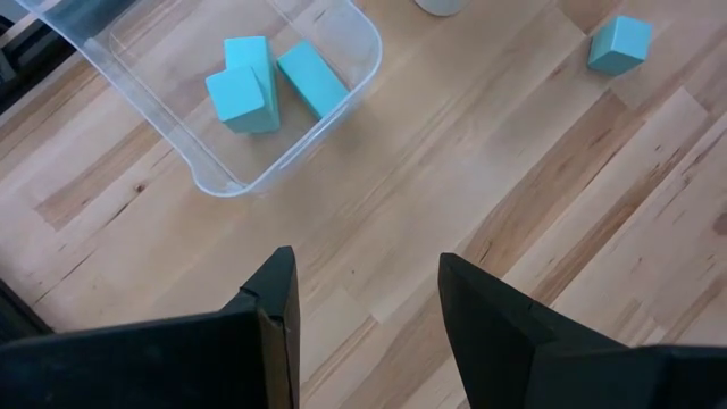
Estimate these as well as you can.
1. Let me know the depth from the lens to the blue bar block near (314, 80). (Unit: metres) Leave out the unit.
0.267
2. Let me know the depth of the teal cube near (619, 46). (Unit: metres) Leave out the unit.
0.284
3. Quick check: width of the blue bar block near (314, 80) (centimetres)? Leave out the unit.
2.8
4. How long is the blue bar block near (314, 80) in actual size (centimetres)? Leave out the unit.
5.4
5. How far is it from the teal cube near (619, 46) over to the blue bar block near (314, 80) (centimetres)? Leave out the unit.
23.9
